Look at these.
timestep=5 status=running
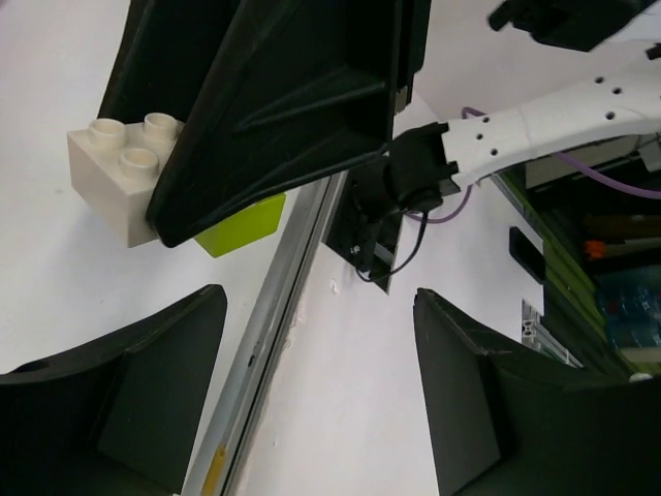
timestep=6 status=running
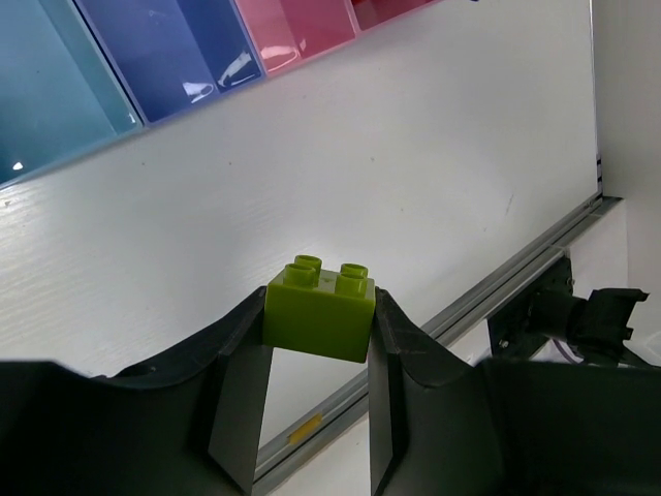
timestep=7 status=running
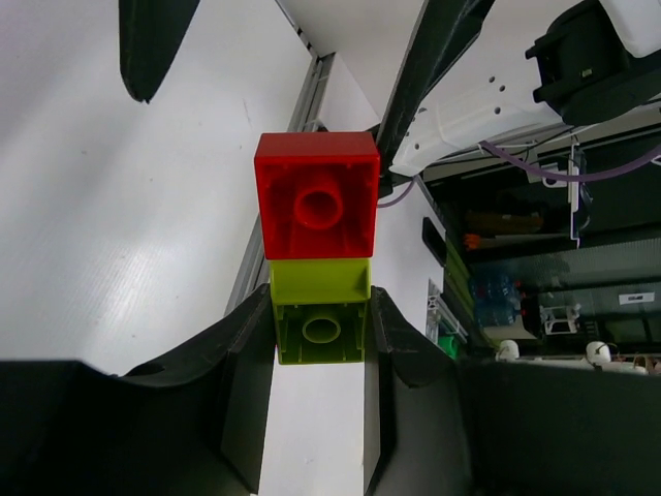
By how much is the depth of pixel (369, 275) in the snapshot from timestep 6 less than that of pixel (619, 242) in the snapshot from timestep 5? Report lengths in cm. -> 331.6cm
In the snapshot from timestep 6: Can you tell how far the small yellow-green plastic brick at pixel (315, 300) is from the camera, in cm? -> Approximately 12.2cm
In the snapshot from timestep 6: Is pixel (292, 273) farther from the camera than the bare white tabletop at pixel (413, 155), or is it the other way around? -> The bare white tabletop at pixel (413, 155)
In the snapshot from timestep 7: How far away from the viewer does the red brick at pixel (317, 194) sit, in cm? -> Approximately 11.0cm
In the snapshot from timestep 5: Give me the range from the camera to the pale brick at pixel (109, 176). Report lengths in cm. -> Approximately 10.4cm
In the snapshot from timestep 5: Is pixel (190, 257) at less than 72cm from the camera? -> Yes
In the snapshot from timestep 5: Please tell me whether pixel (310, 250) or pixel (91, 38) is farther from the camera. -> Pixel (310, 250)
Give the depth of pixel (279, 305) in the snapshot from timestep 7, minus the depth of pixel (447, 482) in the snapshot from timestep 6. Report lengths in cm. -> 8.6cm
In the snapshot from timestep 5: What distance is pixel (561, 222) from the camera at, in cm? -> Approximately 374.2cm
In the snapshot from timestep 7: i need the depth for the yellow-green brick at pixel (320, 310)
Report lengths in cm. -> Approximately 13.4cm
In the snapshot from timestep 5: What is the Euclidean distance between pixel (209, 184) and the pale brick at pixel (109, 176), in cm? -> Approximately 2.5cm
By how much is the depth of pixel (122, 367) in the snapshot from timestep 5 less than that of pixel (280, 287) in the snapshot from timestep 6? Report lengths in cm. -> 4.1cm
